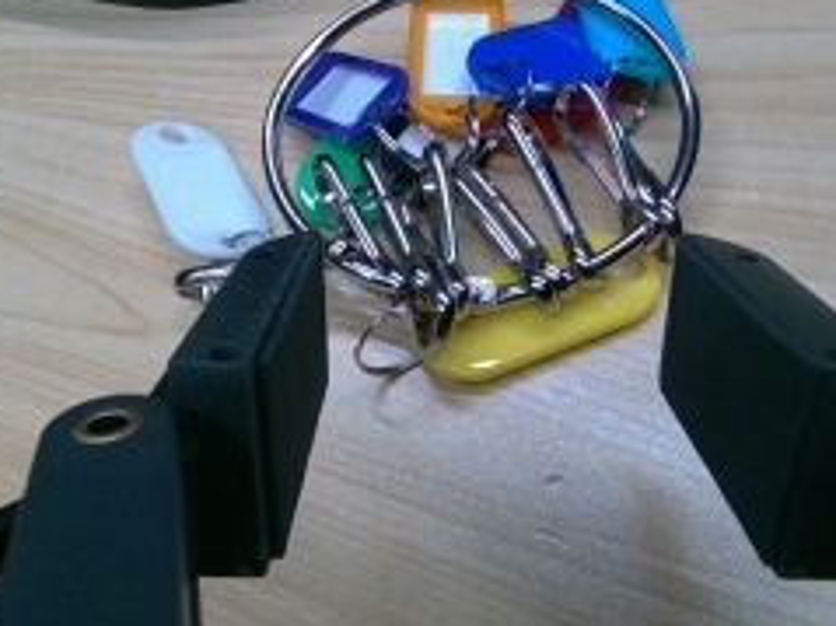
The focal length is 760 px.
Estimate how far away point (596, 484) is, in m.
0.123
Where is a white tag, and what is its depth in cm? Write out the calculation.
Location: (211, 218)
Opposite edges: (158, 208), (235, 166)
Size in pixels = sqrt((235 - 158)**2 + (208 - 166)**2) = 88 px
True size ~ 2.0 cm
Depth = focal length * true size / size in pixels = 760 * 2.0 / 88 = 17.3 cm
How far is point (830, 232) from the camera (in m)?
0.145
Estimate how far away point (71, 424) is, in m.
0.068
